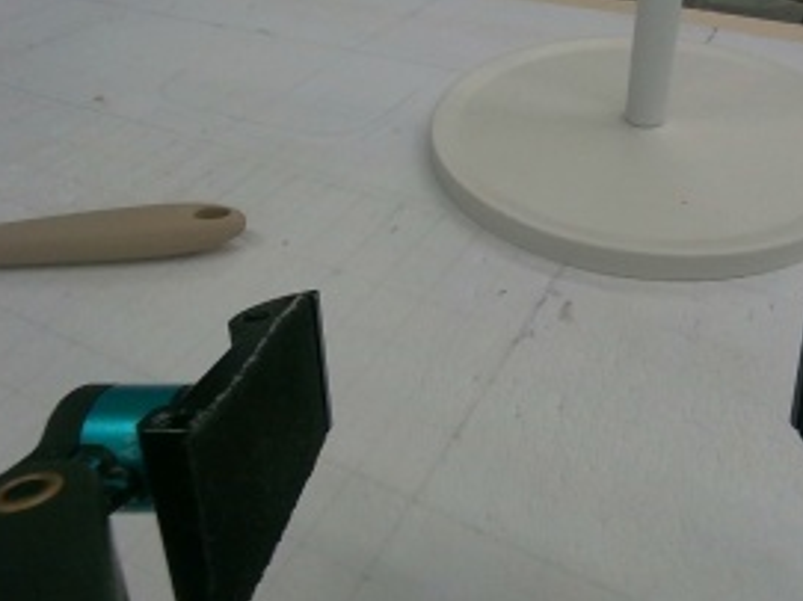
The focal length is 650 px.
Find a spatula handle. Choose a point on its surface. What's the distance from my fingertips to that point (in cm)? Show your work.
Where the fingertips would meet: at (545, 341), depth ~ 11.2 cm
Spatula handle: at (90, 238), depth ~ 24.5 cm
Ahead = object depth - fingertip depth = 24.5 - 11.2 = 13.3 cm
Right of the fingertips ~ -16.3 cm
Down from the fingertips ~ -3.2 cm
Total distance = sqrt(ahead**2 + right**2 + down**2) = sqrt(13.3**2 + (-16.3)**2 + (-3.2)**2) = 21.3 cm
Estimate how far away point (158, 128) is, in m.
0.335
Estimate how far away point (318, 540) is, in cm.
16.9
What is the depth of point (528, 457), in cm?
18.6
